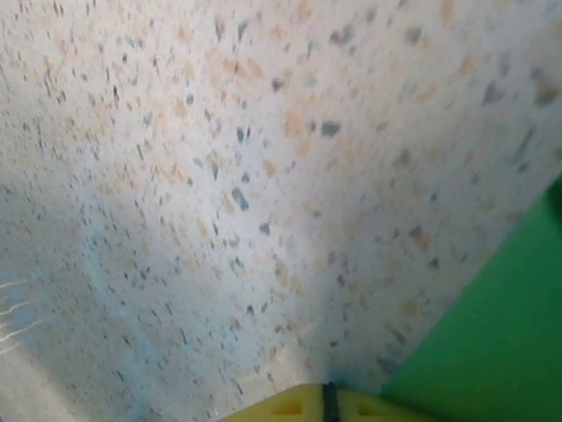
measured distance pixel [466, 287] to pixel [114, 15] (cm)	8.8
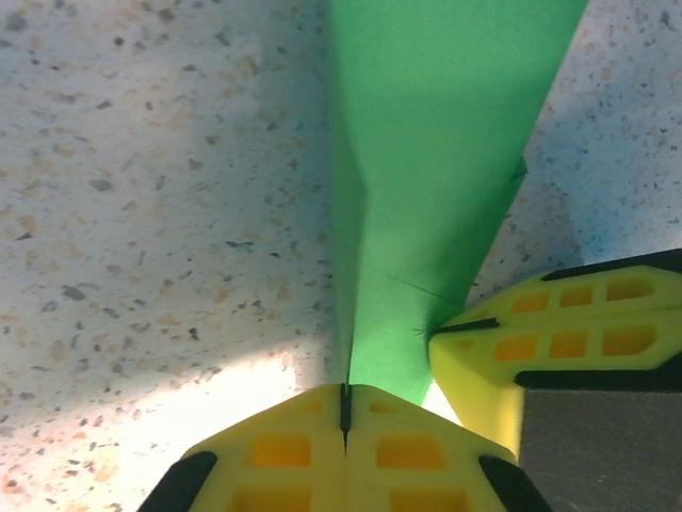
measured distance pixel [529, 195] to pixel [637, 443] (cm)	7.5
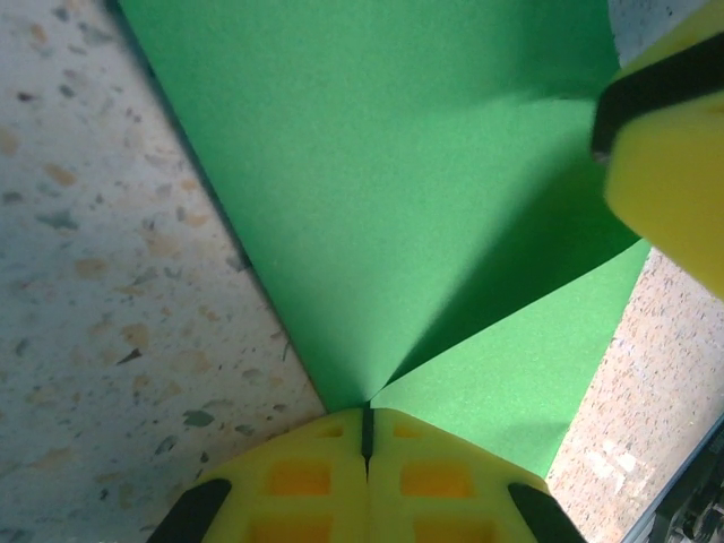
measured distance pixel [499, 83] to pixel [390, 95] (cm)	2.7
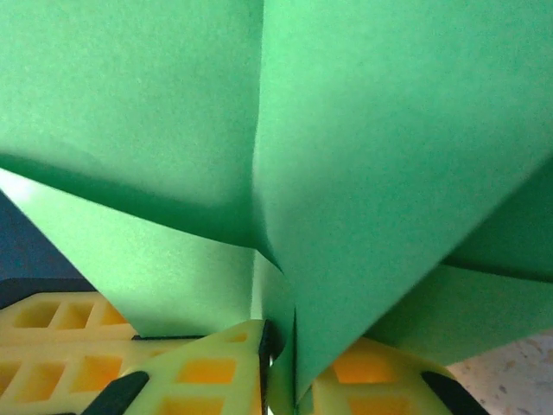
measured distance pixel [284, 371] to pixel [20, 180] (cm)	6.6
